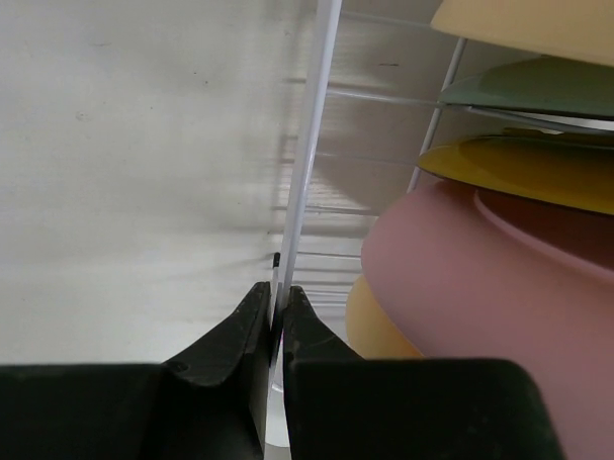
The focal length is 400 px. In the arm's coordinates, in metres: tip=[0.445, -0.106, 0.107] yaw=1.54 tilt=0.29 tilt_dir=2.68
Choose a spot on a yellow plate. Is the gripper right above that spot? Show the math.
Yellow plate: pixel (560, 174)
Going straight down, the gripper lands at: (262, 183)
Error right in the picture ≈ 0.083 m
Error up in the picture ≈ 0.051 m
Picture right, in the arm's axes = (cos(yaw), sin(yaw)) = (cos(1.54), sin(1.54)) = (0.031, 1.000)
Picture up, in the arm's axes = (-sin(yaw), cos(yaw)) = (-1.000, 0.031)
Move = error right · picture right + error up · picture up = 0.083 · (0.031, 1.000) + 0.051 · (-1.000, 0.031) = (-0.048, 0.085) m
Target = tip + move = (0.445, -0.106) + (-0.048, 0.085) = (0.397, -0.021) m
Length of the move = √((-0.048)² + 0.085²) = 0.098 m
Lined up (within 0.02 m)? 0.098 ≥ 0.02, so no
